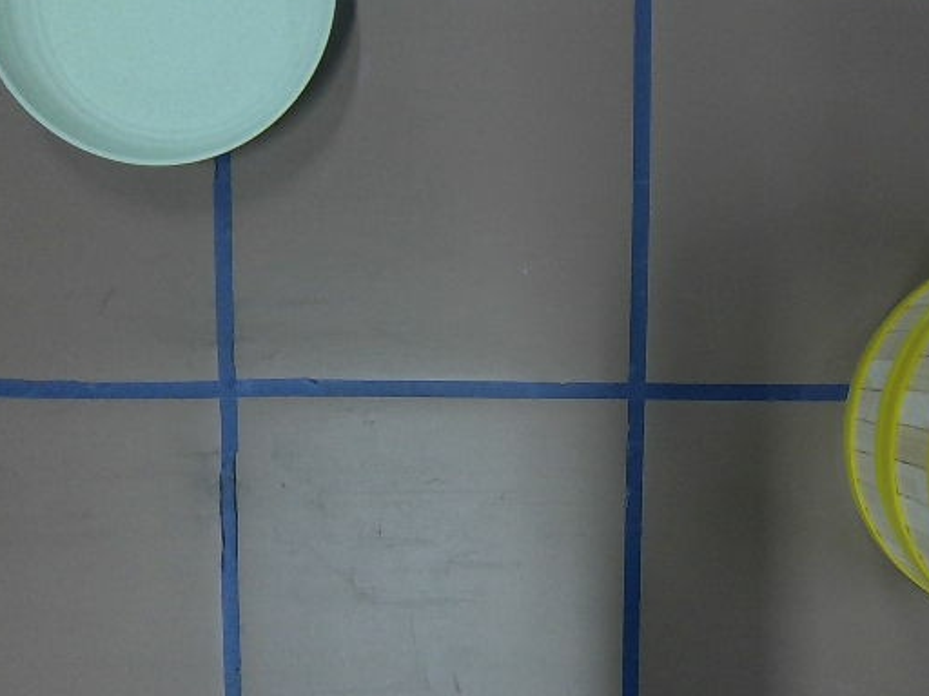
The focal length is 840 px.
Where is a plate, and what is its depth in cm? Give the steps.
Location: (144, 75)
Endpoints: (0, 75), (311, 75)
Apparent size = 311 - 0 = 311 px
Real size ≈ 17.0 cm
Depth = focal length × real size / apparent size = 840 × 17.0 / 311 = 45.9 cm
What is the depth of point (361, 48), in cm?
48.2
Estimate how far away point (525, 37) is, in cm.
48.2
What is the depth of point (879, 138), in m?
0.488
